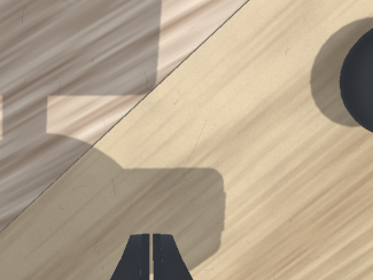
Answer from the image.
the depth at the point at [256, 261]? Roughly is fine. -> Seen from the camera, the point at [256, 261] lies at a depth of 17 centimeters.
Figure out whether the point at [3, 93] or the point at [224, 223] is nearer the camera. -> For the point at [224, 223] versus the point at [3, 93], closer to the camera is the point at [3, 93].
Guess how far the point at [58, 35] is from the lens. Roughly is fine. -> The estimated depth of the point at [58, 35] from the camera is 13 centimeters.
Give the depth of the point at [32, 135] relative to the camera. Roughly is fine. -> From the viewpoint of this photo, the point at [32, 135] is 14 centimeters away.
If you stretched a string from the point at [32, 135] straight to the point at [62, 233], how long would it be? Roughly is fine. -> Measured in 3D, the distance from the point at [32, 135] to the point at [62, 233] is 4 centimeters.
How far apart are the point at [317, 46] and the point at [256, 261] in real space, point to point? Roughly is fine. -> A string stretched from the point at [317, 46] to the point at [256, 261] would measure 9 centimeters.
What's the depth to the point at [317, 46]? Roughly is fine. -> Seen from the camera, the point at [317, 46] lies at a depth of 14 centimeters.
